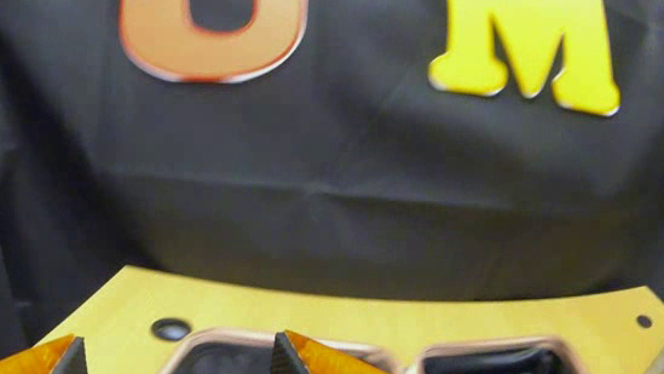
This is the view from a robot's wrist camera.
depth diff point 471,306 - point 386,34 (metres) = 0.089
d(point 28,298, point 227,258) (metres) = 0.374
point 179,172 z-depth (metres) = 0.509
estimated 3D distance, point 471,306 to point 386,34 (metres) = 0.457
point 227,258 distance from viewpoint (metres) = 0.557
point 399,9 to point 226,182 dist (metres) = 0.361
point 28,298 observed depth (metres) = 0.484
